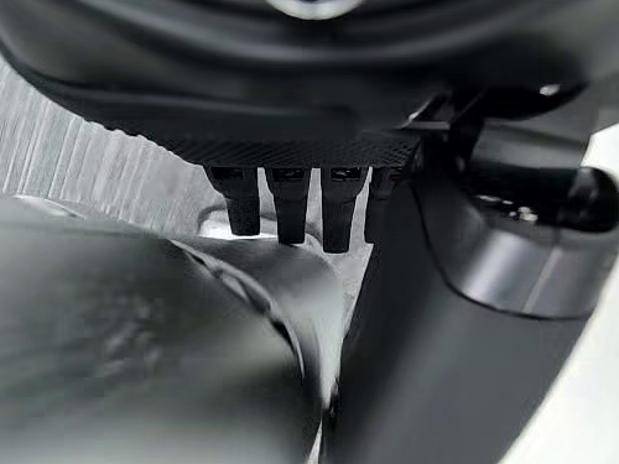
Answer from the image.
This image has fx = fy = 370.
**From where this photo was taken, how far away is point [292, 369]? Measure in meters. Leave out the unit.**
0.089

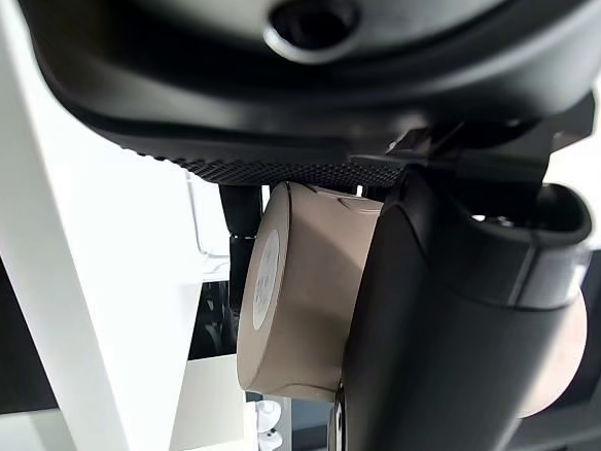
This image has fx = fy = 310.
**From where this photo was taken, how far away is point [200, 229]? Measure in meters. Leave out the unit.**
0.769

